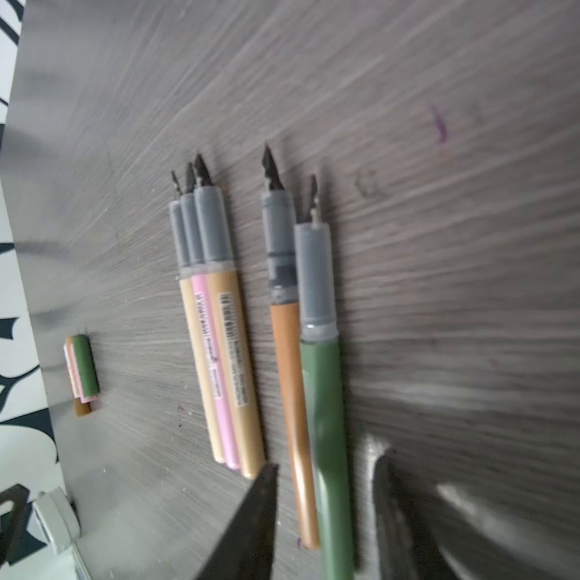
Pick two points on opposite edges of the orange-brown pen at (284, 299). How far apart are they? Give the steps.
True size ≈ 12.3 cm
Endpoints: (273, 159), (304, 547)
Size in the image = √((304 - 273)² + (547 - 159)²) = 389 px
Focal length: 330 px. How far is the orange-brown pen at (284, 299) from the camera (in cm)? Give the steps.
Distance from the camera = focal length · true size / size in the image = 330 · 12.3 / 389 = 10.4 cm
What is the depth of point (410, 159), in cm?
7.8
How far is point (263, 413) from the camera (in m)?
0.134
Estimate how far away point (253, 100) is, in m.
0.112
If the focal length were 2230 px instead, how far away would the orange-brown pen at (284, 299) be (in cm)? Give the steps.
Distance from the camera = focal length · true size / size in the image = 2230 · 12.3 / 389 = 70.5 cm
